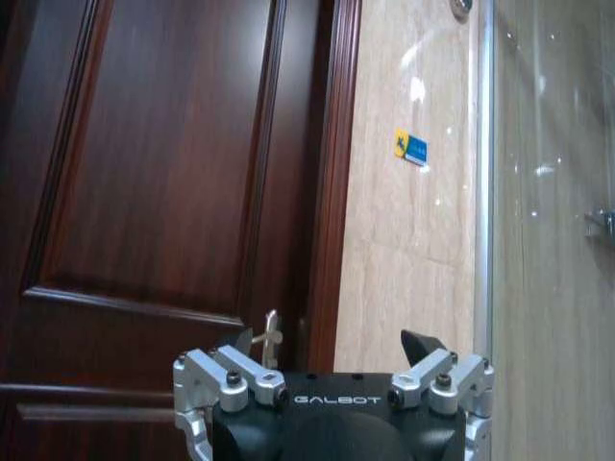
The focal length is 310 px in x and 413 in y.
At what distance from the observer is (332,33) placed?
86.6 cm

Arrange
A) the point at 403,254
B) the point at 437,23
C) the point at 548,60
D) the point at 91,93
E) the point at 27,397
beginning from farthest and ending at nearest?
the point at 548,60
the point at 437,23
the point at 403,254
the point at 91,93
the point at 27,397

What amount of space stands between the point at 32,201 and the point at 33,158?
0.07 meters

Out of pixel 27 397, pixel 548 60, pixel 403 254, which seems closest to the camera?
pixel 27 397

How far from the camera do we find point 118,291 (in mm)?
681

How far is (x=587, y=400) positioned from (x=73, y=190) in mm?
1636

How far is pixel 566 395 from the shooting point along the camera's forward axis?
42.44 inches

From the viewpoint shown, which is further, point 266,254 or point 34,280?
point 266,254

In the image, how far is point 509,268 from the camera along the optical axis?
3.427ft

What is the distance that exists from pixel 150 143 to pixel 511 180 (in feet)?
3.73

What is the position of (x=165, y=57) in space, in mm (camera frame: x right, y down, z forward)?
(-359, -330, 772)

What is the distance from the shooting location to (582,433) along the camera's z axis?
1083 mm

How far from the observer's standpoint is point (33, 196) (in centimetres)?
63.5

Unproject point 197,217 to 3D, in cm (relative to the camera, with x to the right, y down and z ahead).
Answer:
(-27.7, -3.3, 76.6)

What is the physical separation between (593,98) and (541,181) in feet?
1.73

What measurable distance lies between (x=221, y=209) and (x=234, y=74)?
0.923 ft

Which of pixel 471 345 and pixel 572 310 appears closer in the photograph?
pixel 471 345

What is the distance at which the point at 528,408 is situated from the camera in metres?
0.99

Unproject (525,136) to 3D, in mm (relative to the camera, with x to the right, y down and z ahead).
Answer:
(790, -274, 1158)

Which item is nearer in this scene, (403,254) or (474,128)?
(403,254)

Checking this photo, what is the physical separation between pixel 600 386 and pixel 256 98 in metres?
1.43

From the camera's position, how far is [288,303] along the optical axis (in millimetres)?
832

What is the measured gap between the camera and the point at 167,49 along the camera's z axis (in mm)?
776
